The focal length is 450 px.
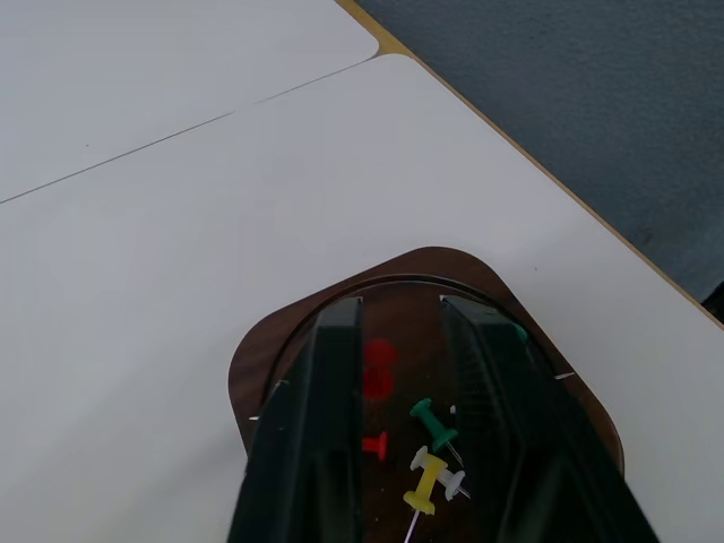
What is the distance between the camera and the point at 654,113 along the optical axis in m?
0.348

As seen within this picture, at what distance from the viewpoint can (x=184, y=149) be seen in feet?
0.801

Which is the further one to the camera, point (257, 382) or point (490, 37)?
point (490, 37)

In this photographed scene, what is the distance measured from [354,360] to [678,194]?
425 mm

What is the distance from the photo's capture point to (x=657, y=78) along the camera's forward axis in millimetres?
328

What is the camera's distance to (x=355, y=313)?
0.086m

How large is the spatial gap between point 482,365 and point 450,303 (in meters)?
0.025

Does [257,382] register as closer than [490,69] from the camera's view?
Yes

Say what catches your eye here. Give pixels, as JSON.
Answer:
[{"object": "tray", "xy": [284, 362]}]

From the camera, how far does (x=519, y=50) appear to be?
395 millimetres

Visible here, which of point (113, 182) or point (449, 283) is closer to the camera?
point (449, 283)

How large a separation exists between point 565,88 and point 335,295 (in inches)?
13.26

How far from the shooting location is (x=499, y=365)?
0.220 feet

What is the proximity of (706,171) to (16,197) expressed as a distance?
18.68 inches

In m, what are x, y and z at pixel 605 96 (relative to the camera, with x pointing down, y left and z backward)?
(-0.145, -0.206, -0.367)

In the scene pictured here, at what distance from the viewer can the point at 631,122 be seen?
0.366 meters

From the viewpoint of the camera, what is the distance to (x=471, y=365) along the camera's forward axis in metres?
0.074

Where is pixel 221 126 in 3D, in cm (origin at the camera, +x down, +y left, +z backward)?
(-8.3, 7.8, -25.4)
